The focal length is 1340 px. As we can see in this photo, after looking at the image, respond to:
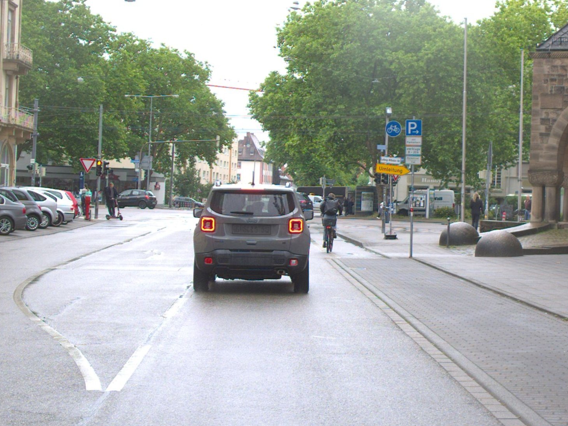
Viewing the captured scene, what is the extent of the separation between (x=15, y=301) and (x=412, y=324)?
5.48m

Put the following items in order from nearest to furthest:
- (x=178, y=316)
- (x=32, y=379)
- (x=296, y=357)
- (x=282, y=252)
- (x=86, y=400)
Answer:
(x=86, y=400) → (x=32, y=379) → (x=296, y=357) → (x=178, y=316) → (x=282, y=252)

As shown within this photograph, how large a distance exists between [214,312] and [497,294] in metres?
6.30

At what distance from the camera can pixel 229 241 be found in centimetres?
1976

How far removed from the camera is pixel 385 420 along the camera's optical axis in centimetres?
907

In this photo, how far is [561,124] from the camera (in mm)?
47505

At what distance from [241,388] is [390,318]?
6638mm

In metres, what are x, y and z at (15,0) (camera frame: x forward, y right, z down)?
(72.13, -14.46, -11.35)

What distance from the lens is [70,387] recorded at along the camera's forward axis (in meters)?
10.3

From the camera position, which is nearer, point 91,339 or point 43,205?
point 91,339

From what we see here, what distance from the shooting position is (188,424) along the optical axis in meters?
8.63

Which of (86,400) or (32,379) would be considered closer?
(86,400)

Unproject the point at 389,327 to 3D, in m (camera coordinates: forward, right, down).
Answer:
(15.29, 1.20, 1.30)

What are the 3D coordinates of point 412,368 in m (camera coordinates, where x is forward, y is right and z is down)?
(11.76, 1.13, 1.36)

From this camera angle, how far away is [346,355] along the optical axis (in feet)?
41.7

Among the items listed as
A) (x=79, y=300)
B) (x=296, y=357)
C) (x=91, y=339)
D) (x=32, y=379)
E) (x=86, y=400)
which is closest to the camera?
(x=86, y=400)

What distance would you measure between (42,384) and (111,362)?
1.55m

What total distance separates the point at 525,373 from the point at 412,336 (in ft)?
9.82

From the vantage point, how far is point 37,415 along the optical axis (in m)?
8.93

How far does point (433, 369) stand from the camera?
11.6 m

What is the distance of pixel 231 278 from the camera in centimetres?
2076

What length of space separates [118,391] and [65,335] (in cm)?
390
